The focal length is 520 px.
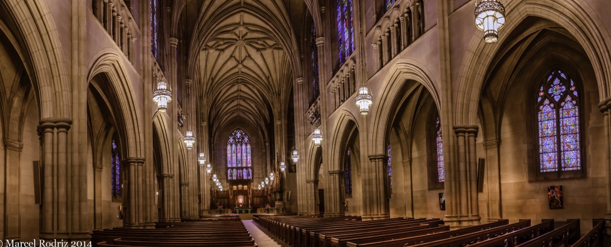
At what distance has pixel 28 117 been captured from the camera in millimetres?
19256

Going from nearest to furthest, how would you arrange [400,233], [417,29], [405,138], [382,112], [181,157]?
[400,233]
[417,29]
[382,112]
[405,138]
[181,157]

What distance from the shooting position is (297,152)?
41.4m

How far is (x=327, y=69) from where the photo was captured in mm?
33439

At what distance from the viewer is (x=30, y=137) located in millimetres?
19428

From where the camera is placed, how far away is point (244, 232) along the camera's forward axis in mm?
12857

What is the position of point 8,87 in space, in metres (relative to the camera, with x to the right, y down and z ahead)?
(-10.32, -1.26, 17.93)

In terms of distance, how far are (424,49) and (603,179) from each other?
7.39 metres

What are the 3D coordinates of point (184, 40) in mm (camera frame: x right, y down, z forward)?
(-9168, -6301, 39099)

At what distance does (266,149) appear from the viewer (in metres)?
72.4

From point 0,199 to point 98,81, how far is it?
5364mm

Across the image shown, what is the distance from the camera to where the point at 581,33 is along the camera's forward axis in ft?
43.3

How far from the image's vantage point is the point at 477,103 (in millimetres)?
16826

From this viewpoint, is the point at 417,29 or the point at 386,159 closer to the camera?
the point at 417,29

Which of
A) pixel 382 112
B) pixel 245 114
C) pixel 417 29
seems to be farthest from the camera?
pixel 245 114

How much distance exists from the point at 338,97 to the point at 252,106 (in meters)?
39.8

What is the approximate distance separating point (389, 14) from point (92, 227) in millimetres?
16804

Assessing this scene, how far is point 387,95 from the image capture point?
74.6 ft

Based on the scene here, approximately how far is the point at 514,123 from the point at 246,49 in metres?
35.0

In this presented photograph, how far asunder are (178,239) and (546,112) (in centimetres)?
1520

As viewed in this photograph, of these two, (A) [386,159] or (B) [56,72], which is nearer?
(B) [56,72]

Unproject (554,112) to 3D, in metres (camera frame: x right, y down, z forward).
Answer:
(9.43, -0.43, 19.62)

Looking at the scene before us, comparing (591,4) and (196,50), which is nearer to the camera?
(591,4)
